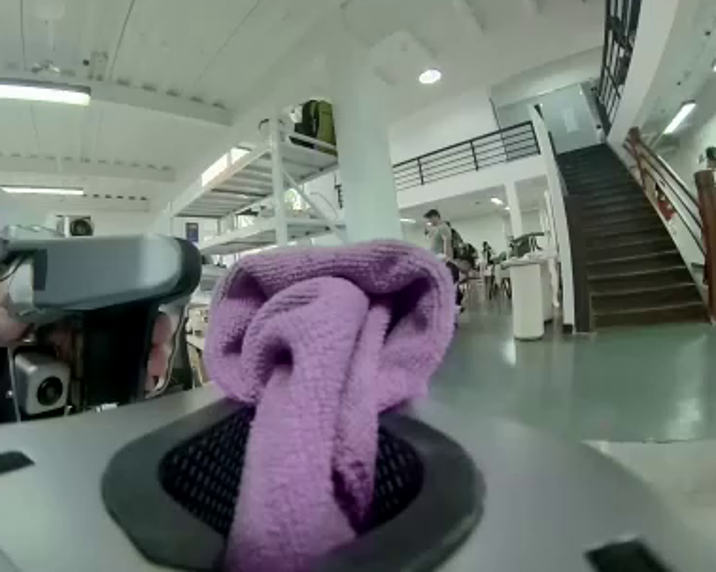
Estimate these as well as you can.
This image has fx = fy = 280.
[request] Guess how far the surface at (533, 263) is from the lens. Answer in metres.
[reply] 2.603 metres
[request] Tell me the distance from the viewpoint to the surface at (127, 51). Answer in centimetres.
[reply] 124.3 centimetres
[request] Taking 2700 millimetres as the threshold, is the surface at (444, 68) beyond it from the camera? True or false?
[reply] True
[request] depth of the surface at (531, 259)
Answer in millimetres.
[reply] 2594 millimetres
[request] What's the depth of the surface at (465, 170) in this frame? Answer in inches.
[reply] 270.6 inches
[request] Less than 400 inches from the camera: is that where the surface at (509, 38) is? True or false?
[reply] True
